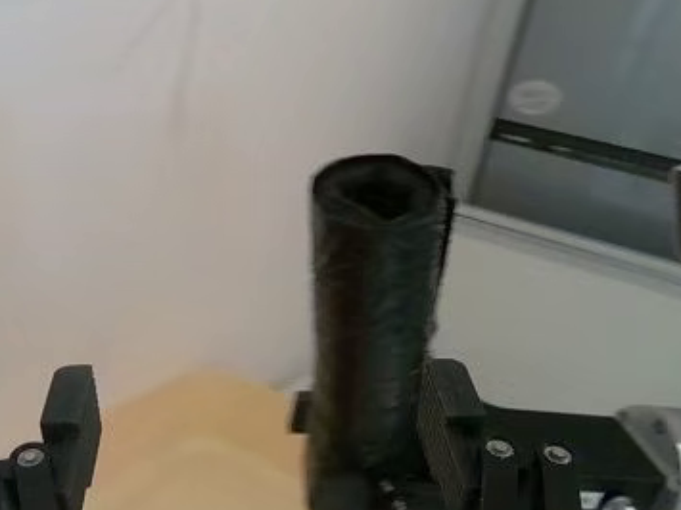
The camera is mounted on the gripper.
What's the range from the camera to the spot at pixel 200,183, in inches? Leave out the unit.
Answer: 25.0
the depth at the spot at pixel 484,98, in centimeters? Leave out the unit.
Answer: 124.8
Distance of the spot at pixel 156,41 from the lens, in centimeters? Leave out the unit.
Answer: 52.2
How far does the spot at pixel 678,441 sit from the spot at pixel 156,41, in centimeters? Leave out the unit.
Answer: 40.0
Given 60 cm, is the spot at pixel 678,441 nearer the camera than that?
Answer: yes
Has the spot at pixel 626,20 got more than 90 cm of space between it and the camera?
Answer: yes
